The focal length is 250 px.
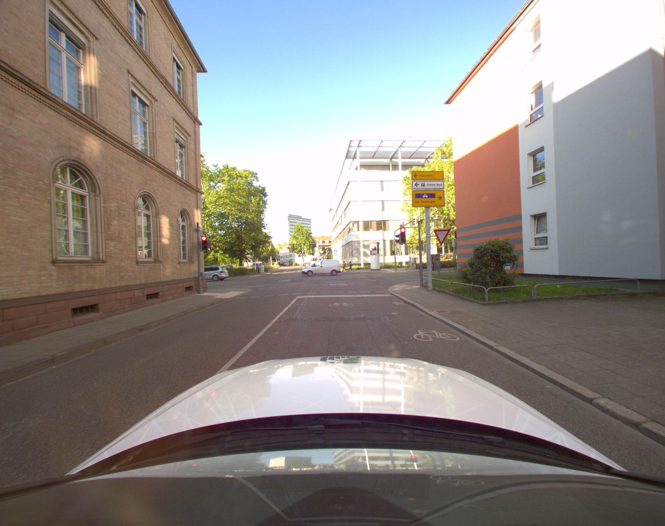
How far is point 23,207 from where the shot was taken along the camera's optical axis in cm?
571

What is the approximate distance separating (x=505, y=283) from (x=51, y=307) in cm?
1305

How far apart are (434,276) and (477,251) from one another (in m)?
4.05

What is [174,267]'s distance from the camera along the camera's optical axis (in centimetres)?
1198

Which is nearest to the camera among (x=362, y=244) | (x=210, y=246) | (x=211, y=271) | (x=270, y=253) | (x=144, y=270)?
(x=144, y=270)

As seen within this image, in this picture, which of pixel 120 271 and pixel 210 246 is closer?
pixel 120 271

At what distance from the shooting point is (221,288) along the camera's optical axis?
1833 centimetres

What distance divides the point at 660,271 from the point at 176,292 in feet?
58.3

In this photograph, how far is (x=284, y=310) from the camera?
26.8ft

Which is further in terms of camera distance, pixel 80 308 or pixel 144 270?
pixel 144 270

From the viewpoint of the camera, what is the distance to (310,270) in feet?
92.5

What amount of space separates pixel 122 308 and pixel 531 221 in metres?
16.8

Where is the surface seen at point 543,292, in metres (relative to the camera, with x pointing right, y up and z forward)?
(6.57, -0.96, 7.93)

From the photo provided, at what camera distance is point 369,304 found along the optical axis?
9042 millimetres

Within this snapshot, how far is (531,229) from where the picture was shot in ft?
37.3

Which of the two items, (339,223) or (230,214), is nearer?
(230,214)

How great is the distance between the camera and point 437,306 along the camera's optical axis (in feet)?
26.5

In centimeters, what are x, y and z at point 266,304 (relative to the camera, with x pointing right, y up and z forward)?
(-277, -166, 969)

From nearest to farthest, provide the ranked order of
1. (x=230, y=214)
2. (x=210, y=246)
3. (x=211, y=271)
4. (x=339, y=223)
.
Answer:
(x=210, y=246) → (x=211, y=271) → (x=230, y=214) → (x=339, y=223)

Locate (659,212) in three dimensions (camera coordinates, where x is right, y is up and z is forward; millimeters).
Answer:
(9349, 1415, 7218)

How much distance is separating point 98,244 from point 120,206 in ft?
5.38

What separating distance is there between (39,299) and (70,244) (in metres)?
1.79

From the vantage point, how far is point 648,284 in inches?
298
